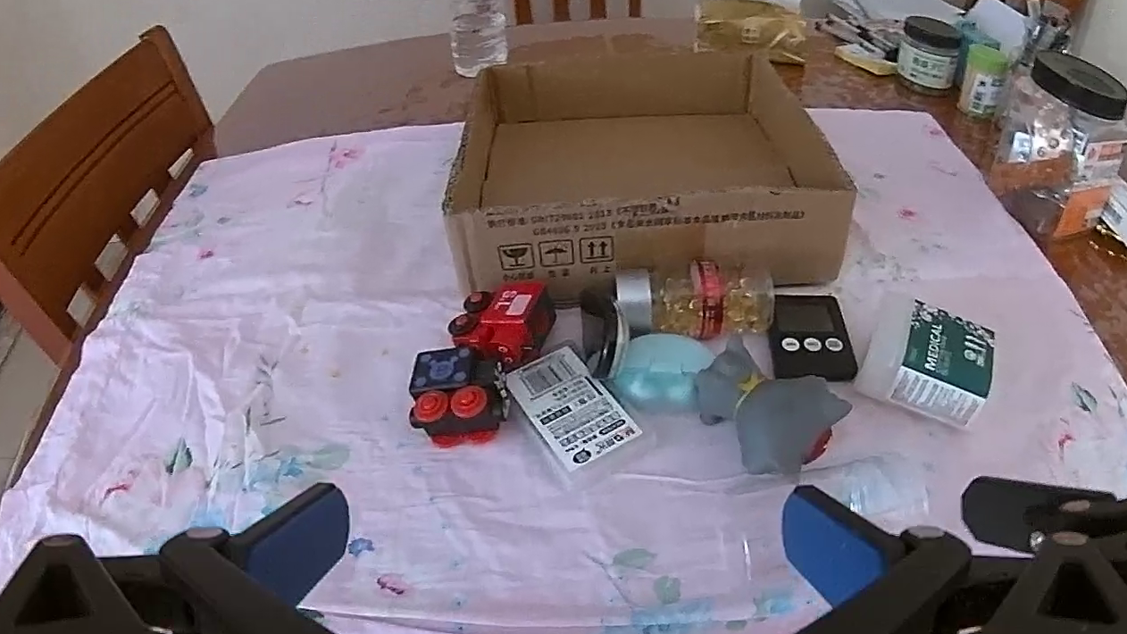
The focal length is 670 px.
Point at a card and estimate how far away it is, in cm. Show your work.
Pixel: (580, 415)
Edge pixels: (537, 435), (600, 382)
Size in the image = √((600 − 537)² + (435 − 382)²) = 82 px
True size ≈ 4.6 cm
Distance from the camera = focal length × true size ÷ size in the image = 670 × 4.6 ÷ 82 = 37.6 cm
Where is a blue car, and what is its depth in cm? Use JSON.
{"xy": [456, 396], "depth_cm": 34.0}
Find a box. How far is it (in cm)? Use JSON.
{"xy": [645, 235], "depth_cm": 38.7}
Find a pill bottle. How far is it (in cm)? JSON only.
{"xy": [695, 300], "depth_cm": 37.2}
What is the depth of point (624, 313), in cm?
37.8
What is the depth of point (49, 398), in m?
0.390
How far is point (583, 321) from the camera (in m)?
0.398
